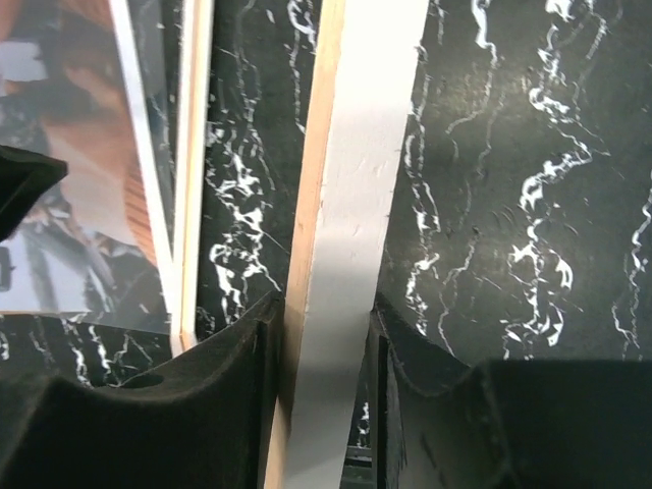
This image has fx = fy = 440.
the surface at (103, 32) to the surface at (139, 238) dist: 190 mm
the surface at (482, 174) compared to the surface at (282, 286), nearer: the surface at (482, 174)
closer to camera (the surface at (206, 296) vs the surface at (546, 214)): the surface at (546, 214)
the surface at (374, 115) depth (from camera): 109 mm
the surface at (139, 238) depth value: 447 mm
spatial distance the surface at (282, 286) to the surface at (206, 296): 83 mm
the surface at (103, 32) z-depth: 403 mm
